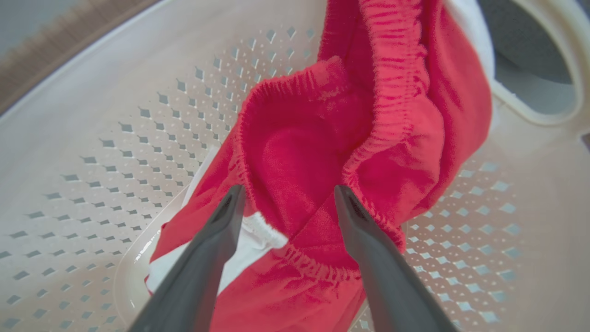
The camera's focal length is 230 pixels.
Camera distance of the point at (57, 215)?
13.5cm
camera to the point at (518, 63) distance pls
22.8cm
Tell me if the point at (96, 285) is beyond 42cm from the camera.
nope
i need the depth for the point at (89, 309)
17.2cm
